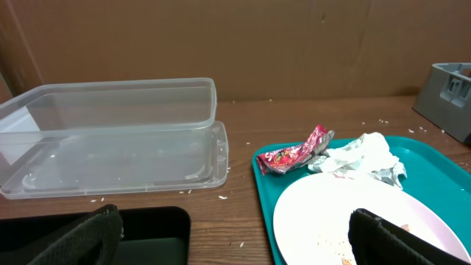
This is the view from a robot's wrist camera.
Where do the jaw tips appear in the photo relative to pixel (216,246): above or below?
The jaw tips appear above pixel (216,246) in the photo.
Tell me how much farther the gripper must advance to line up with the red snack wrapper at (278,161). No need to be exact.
Still 24 cm.
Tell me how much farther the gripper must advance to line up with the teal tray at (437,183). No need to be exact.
Still 21 cm.
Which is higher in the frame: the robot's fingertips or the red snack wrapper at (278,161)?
The red snack wrapper at (278,161) is higher in the frame.
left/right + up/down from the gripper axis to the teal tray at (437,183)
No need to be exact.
To line the gripper up with the teal tray at (437,183) in its own frame, it should move 29 cm to the right and 15 cm down.
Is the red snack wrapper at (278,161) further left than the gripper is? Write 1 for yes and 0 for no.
0
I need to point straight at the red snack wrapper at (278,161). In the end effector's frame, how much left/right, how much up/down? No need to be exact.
Shift 6 cm to the right and 13 cm down.
